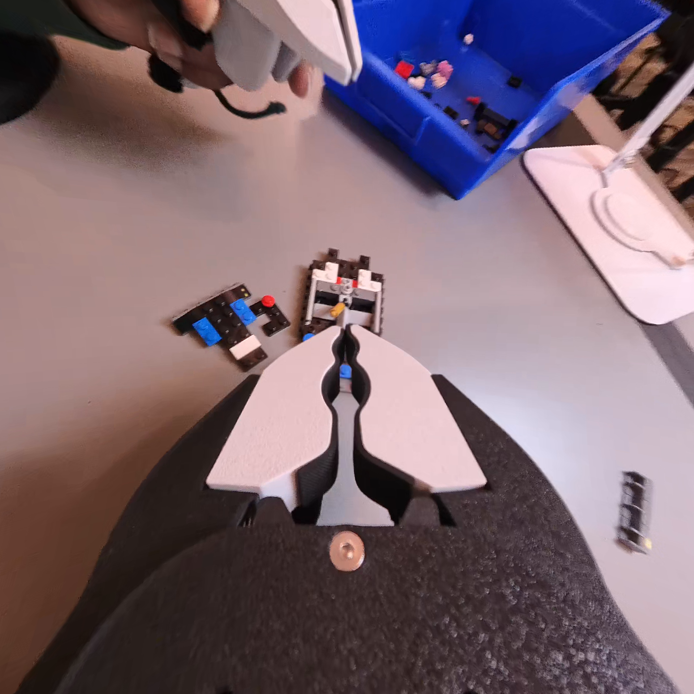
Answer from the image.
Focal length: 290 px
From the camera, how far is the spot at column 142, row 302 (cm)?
Around 17.7 centimetres.

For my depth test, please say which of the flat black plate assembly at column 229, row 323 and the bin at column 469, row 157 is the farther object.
The bin.

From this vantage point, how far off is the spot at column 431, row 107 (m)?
The depth is 0.231 metres.

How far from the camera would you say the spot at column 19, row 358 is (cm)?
Approximately 15.3 centimetres.

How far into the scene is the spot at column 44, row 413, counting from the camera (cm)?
The depth is 14.7 centimetres.

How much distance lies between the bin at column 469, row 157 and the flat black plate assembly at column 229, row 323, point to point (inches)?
Somewhere around 8.7 inches.

